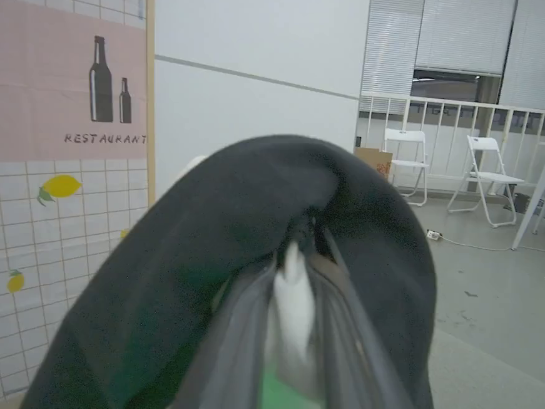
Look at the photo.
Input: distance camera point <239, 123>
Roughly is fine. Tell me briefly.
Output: From where the picture was taken, point <239, 123> is about 1.2 m away.
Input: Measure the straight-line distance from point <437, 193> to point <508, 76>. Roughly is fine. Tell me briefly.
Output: The segment joining point <437, 193> and point <508, 76> has a length of 1.5 m.
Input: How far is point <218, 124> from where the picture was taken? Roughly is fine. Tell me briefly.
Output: Point <218, 124> has a depth from the camera of 1.1 m.
